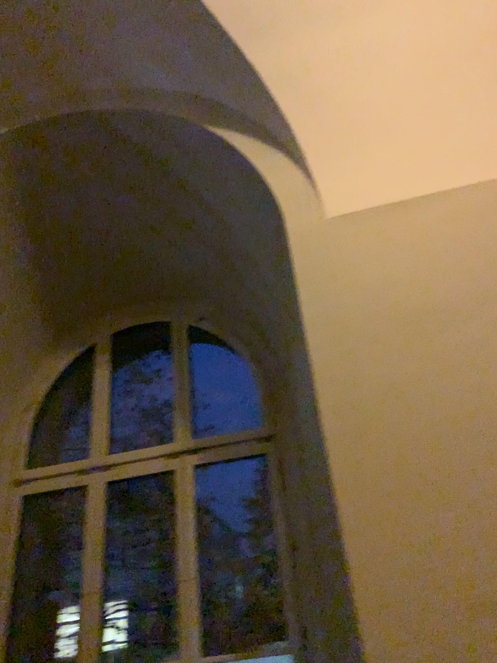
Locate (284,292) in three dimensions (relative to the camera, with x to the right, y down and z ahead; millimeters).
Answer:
(158, -135, 2320)

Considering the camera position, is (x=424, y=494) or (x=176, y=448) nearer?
(x=424, y=494)

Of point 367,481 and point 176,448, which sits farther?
point 176,448

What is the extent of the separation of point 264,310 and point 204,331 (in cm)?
88

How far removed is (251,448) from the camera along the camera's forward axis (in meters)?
3.11

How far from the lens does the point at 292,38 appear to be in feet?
7.19

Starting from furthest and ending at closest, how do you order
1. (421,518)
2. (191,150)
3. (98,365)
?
(98,365) > (191,150) > (421,518)

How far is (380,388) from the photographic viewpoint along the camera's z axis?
165 cm

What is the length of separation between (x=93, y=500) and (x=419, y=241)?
2322mm

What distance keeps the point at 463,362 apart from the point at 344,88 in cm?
120

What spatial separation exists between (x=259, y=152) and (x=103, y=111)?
99cm

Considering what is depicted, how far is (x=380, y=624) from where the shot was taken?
1.34 meters

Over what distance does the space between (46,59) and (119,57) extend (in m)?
0.39

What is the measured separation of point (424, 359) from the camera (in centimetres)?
167

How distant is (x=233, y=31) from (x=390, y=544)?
6.46 feet

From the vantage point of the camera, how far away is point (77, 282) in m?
3.59

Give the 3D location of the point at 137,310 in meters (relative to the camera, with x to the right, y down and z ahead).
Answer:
(-0.75, -0.09, 3.75)

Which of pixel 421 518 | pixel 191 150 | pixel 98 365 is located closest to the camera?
pixel 421 518

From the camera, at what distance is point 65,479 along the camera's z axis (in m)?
3.24

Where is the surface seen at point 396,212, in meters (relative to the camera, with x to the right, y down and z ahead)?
(0.53, -0.40, 1.97)

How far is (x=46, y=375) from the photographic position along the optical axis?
379cm

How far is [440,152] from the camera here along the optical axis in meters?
2.05

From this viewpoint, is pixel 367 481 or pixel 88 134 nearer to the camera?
pixel 367 481
